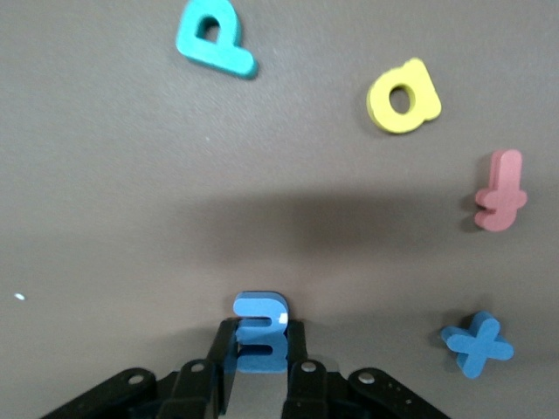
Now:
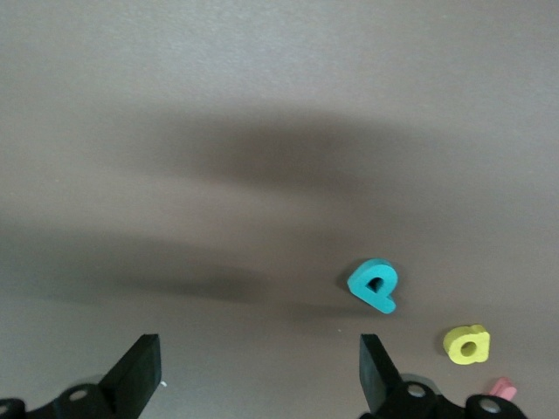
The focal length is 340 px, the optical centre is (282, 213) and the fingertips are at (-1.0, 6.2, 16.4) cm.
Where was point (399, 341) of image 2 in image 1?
[292, 123]
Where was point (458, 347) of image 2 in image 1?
[383, 101]
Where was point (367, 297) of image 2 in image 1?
[205, 53]
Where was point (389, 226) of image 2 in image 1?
out of view
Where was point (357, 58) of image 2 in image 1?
out of view
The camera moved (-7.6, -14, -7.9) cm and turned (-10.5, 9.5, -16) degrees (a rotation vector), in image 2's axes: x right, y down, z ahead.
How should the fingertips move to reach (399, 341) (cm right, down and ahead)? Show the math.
Same point in image 1: (292, 123)
Lens distortion: small
With the camera's turn undone = (292, 123) rotated by (10.5, -9.5, 16) degrees = (270, 51)
Parallax in y = 51 - 341 = -290 px
Pixels from centre = 51 - 213 = -162 px
Depth = (focal length * move down - pixels from centre * move ahead) / parallax = (340 * (-14) - (-162) * (-7.9)) / (-290) = (-4760 - 1279.8) / (-290) = -6039.8 / (-290) = 20.8 cm
Right of the camera ~ 7.3 cm
Down from the camera ~ 7.9 cm
Offset = (right, down, depth) - fingertips = (7.3, 7.9, 20.8) - (-1.0, 6.2, 16.4) = (8.3, 1.7, 4.4) cm
If I closed now, would that point be between the fingertips? no
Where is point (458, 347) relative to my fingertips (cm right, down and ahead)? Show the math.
Same point in image 1: (383, 101)
Lens distortion: small
With the camera's turn undone = (383, 101) rotated by (10.5, -9.5, 16) degrees = (366, 61)
Parallax in y = 61 - 347 = -286 px
Pixels from centre = 61 - 213 = -152 px
Depth = (focal length * move down - pixels from centre * move ahead) / parallax = (340 * (-14) - (-152) * (-7.9)) / (-286) = (-4760 - 1200.8) / (-286) = -5960.8 / (-286) = 20.8 cm
Right of the camera ~ 10.9 cm
Down from the camera ~ 8.3 cm
Offset = (right, down, depth) - fingertips = (10.9, 8.3, 20.8) - (-1.0, 6.2, 16.4) = (11.9, 2.1, 4.4) cm
If I closed now, would that point be between the fingertips? no
